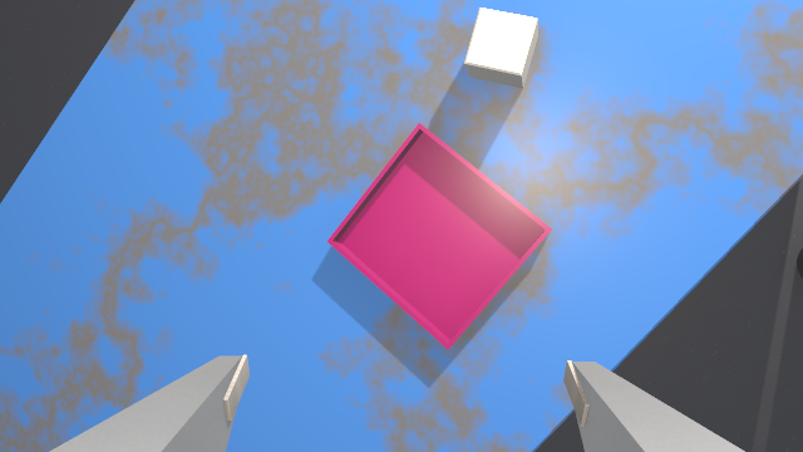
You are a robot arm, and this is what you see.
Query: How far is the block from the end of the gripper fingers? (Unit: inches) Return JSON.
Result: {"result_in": 12.2}
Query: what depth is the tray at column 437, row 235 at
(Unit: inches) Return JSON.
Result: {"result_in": 17.4}
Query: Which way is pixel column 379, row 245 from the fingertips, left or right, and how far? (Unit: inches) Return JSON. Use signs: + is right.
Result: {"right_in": -1.0}
